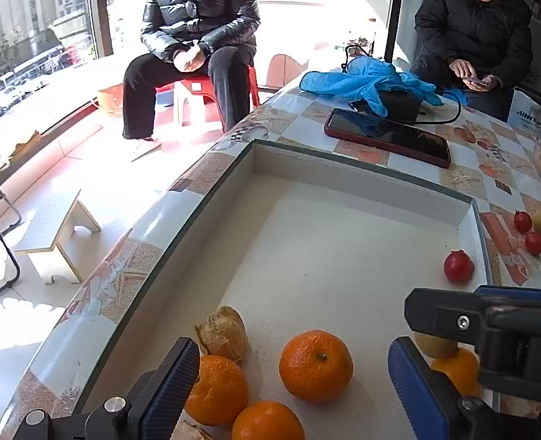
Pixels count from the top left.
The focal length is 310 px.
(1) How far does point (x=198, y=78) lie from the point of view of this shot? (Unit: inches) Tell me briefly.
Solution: Looks like 51.8 inches.
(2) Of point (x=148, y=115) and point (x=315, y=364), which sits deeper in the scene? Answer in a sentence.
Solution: That's point (x=148, y=115).
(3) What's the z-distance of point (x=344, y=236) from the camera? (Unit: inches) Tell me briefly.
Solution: Approximately 9.2 inches.
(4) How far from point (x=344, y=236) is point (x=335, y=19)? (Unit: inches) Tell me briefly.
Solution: Close to 53.0 inches.
